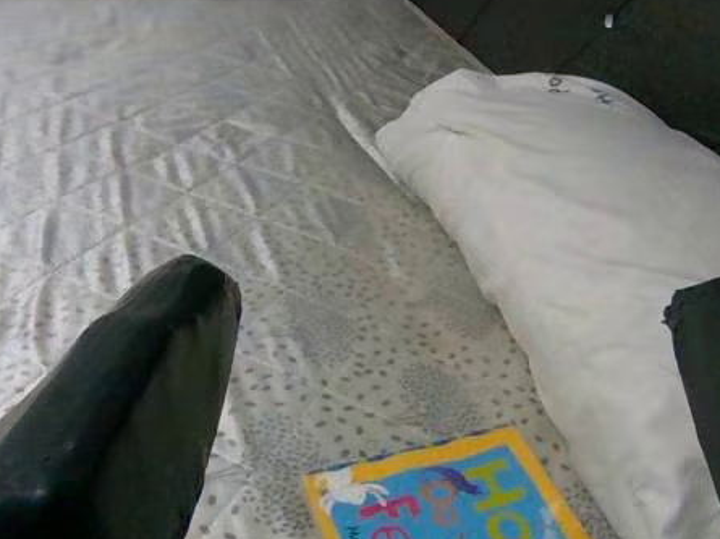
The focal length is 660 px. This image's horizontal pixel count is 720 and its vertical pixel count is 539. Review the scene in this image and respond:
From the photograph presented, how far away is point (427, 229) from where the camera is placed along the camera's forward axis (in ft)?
2.592

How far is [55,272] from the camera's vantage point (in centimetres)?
66.4

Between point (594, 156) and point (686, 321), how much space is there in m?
0.568

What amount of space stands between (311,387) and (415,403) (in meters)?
0.091

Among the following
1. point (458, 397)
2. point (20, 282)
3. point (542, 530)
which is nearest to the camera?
point (542, 530)

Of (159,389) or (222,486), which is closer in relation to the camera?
(159,389)

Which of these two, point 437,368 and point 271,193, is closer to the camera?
point 437,368

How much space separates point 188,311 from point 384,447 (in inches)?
18.54

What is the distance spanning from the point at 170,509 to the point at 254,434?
466mm

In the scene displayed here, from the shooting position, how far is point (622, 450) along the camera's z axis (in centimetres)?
46.1

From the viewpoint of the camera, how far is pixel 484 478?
1.674 ft

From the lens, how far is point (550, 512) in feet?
1.609

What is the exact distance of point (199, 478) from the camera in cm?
9.0

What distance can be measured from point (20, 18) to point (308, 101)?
0.565 metres

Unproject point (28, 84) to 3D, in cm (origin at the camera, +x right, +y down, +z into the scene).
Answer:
(-47.9, -26.7, 98.1)

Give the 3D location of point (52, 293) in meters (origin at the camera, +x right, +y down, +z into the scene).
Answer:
(-0.290, 0.023, 0.640)

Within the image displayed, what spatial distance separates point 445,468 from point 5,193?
58.0 centimetres

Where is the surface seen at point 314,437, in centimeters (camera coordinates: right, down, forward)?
(-3.6, 13.5, 53.2)

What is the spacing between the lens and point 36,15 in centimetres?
120.0

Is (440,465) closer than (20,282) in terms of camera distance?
Yes

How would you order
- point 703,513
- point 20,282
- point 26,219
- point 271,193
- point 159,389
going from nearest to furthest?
point 159,389 → point 703,513 → point 20,282 → point 26,219 → point 271,193

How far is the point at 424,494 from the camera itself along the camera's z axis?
19.44 inches

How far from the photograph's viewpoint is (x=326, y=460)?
516 mm
